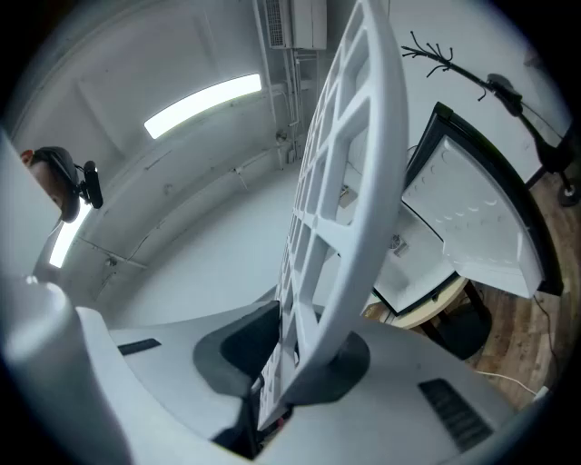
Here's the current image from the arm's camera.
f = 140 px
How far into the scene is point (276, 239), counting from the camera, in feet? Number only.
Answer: 6
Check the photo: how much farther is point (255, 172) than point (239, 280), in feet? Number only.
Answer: 2
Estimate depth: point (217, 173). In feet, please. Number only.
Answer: 6
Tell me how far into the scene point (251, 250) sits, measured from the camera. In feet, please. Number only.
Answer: 6
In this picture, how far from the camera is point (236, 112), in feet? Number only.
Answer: 5
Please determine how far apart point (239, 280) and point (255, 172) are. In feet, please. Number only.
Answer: 6
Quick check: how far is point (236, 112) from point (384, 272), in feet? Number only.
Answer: 8
